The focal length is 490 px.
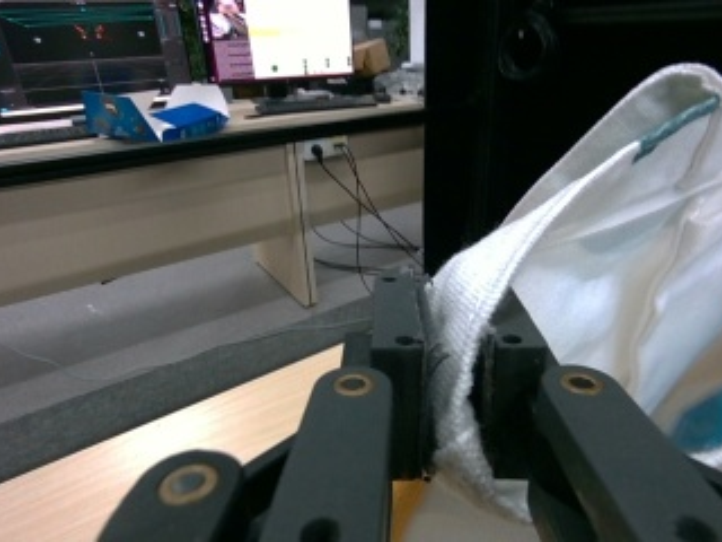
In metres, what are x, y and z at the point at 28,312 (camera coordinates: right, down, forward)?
(-1.393, 0.176, 2.154)

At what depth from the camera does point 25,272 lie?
58.90 inches

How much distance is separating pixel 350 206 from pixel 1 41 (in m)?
1.242

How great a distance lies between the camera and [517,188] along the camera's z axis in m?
1.582

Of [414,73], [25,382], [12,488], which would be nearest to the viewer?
[12,488]

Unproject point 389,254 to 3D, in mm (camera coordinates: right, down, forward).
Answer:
(149, -87, 2516)

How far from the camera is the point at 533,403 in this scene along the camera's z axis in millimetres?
76

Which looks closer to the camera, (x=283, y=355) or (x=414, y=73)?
(x=283, y=355)

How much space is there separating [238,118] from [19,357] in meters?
1.191

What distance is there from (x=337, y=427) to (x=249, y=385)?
1.759 ft

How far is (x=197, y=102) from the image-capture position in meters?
1.579

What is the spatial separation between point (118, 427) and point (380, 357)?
1.678m

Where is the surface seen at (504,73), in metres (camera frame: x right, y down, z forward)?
(0.411, -0.565, 1.370)

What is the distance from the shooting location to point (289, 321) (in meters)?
2.021

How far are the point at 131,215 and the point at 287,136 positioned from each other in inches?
21.46

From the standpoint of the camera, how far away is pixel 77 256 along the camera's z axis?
5.086 feet

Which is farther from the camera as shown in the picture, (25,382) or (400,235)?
(400,235)

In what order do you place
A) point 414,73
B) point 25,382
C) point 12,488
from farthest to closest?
point 414,73
point 25,382
point 12,488

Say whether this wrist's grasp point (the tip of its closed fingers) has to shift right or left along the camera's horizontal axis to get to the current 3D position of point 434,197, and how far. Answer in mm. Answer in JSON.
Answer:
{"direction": "right", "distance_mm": 244}

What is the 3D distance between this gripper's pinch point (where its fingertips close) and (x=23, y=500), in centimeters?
50.7

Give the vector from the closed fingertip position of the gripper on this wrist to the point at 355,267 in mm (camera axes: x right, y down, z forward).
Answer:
(-41, -24, 2312)

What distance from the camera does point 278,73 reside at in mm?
2042

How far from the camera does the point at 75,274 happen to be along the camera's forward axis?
156.7 centimetres

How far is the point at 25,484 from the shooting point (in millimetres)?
473

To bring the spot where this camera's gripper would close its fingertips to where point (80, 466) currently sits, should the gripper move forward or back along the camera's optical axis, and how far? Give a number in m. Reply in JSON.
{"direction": "forward", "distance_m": 0.375}

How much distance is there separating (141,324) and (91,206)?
679 millimetres

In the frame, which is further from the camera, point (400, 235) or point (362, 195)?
point (400, 235)
